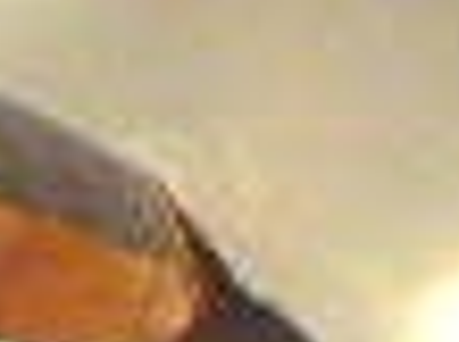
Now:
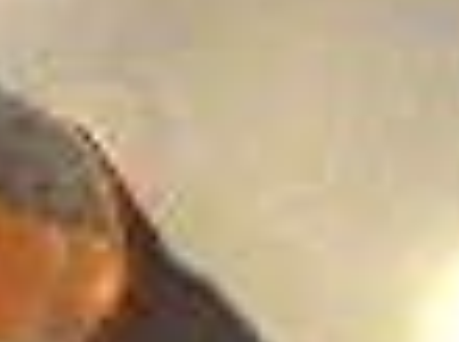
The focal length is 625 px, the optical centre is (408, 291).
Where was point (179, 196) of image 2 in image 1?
[241, 230]
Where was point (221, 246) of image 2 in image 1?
[282, 275]
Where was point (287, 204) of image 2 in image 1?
[343, 246]
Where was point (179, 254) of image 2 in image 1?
[245, 281]
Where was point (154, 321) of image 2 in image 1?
[222, 337]
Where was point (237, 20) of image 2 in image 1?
[287, 78]
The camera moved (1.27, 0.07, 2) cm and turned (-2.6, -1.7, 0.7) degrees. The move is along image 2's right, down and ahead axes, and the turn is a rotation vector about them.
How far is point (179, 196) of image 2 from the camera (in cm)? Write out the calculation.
Same point in image 1: (241, 230)
Lens distortion: too large to triangulate
Estimated depth ≈ 13.6 cm
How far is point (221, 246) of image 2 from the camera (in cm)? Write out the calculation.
Same point in image 1: (282, 275)
Lens distortion: small
With the camera's turn undone = (282, 275) rotated by (2.6, 1.7, -0.7) degrees = (301, 248)
Disparity in x = 301 − 221 = 80 px
Pixels from centre = 301 − 408 = -107 px
Depth = (focal length × move right − pixels from centre × move ahead) / disparity = (625 × 1.27 − (-107) × 2) / 80 = (793.75 − (-214)) / 80 = 1007.75 / 80 = 12.6 cm
